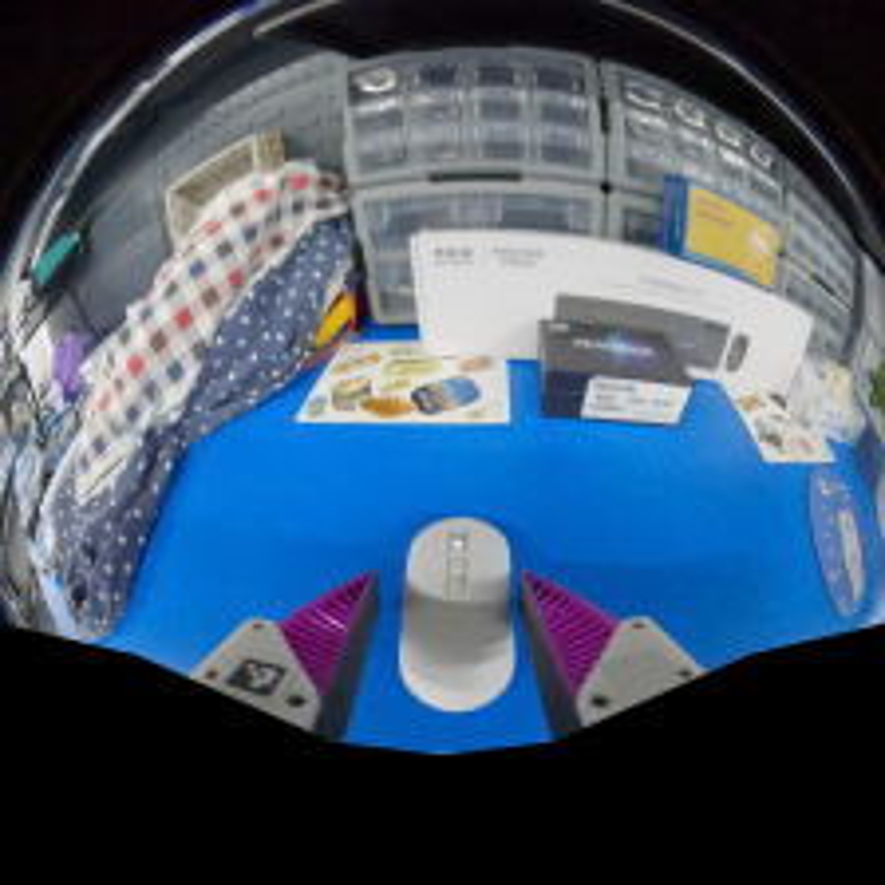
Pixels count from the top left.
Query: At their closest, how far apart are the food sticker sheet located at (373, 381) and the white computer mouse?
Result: 11.3 centimeters
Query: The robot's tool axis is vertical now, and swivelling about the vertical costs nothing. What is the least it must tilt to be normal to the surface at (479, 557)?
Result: 13 deg
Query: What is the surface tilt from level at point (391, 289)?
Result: 89 deg
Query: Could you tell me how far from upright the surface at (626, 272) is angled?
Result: 3 deg
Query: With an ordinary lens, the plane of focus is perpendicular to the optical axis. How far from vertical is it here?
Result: 46 deg
